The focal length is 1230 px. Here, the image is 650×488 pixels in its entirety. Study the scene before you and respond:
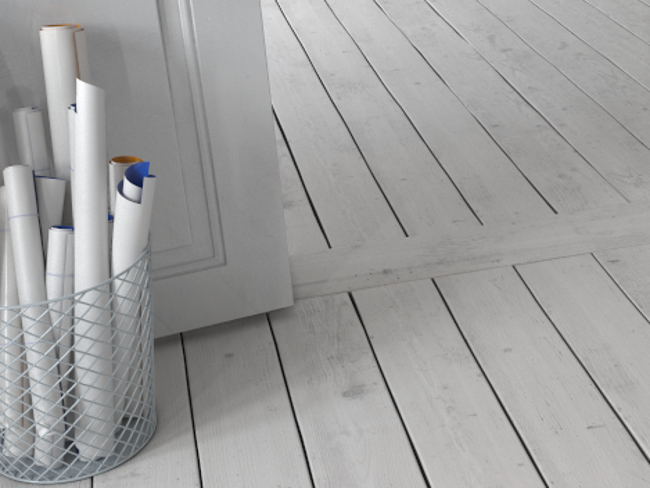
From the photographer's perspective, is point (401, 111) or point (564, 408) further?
point (401, 111)

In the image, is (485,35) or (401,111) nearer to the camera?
(401,111)

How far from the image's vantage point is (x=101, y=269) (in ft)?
6.42

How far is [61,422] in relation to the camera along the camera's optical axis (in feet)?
6.49

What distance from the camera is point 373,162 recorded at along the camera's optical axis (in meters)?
3.15

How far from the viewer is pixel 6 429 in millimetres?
1970

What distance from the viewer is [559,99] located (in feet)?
11.3

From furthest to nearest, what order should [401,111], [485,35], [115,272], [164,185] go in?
[485,35] > [401,111] > [164,185] > [115,272]

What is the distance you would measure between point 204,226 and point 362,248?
0.49m

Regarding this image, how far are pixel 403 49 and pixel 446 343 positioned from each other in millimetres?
1893

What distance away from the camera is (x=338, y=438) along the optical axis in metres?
2.06

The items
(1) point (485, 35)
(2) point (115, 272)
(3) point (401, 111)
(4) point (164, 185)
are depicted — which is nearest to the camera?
(2) point (115, 272)

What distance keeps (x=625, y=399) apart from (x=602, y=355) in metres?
0.15

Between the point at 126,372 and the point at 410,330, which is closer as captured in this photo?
the point at 126,372

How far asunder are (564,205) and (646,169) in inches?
11.2

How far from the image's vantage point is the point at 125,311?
2.00m

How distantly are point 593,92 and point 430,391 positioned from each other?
1599 mm

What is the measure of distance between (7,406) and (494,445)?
78 centimetres

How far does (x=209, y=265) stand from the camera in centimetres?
235

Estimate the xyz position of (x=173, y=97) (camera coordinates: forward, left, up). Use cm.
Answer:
(220, 27, 26)

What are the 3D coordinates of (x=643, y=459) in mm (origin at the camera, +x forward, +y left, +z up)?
(1933, -506, -342)

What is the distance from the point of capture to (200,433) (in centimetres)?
211

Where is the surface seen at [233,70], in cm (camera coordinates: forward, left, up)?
(221, 16, 31)
